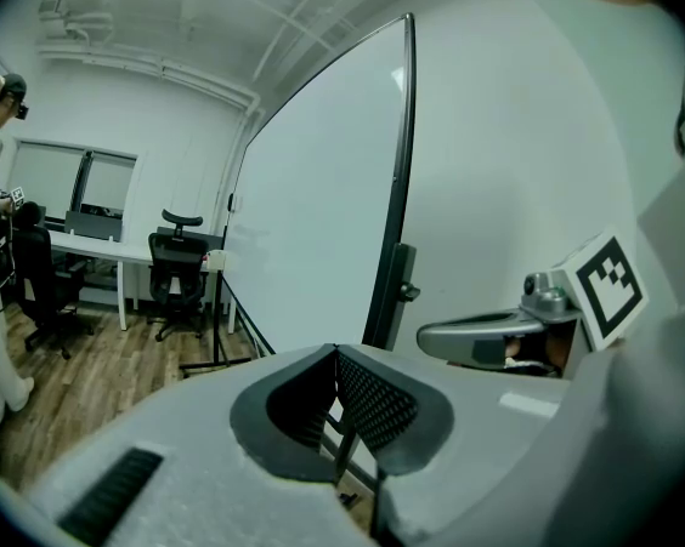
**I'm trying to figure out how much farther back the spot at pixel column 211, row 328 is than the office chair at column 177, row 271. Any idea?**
around 478 mm

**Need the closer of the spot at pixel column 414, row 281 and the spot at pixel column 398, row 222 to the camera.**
the spot at pixel column 398, row 222

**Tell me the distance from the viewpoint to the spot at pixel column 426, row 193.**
around 599 mm

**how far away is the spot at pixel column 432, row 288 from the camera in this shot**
around 579 mm

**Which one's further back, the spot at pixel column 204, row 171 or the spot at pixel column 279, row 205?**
the spot at pixel column 204, row 171

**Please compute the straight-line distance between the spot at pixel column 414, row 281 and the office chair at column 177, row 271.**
around 1823 mm

